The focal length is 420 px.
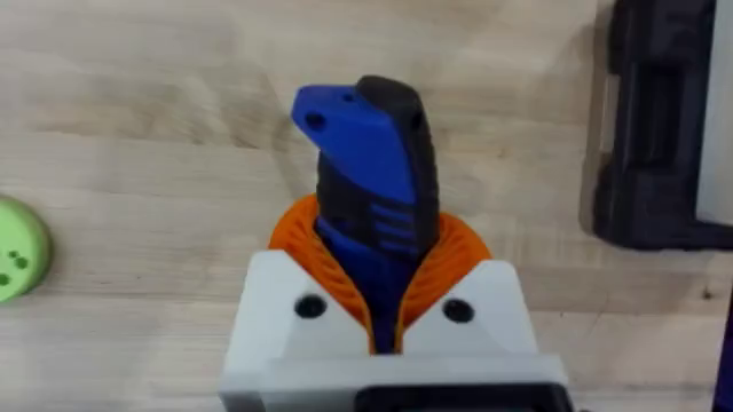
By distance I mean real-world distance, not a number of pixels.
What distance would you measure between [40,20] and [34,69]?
0.038 meters

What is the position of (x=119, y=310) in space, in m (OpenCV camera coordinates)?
(-0.217, 0.095, 0.360)

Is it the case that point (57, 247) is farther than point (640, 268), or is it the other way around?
point (640, 268)

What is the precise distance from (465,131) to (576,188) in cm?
13.0

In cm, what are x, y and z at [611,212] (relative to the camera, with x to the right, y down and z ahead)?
(22.5, 1.2, 39.3)

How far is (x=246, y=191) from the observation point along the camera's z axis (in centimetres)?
36.4

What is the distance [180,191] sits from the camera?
355mm

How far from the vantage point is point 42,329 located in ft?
1.154

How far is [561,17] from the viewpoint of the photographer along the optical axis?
0.388 m

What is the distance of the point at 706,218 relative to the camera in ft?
1.219

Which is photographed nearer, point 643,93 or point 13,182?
point 13,182

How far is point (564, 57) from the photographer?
394 millimetres

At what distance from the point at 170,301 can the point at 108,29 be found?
0.229 m

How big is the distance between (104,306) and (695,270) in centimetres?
58.5

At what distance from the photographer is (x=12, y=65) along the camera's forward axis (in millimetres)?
322

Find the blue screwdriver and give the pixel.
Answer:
(372, 160)

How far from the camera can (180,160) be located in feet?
1.155
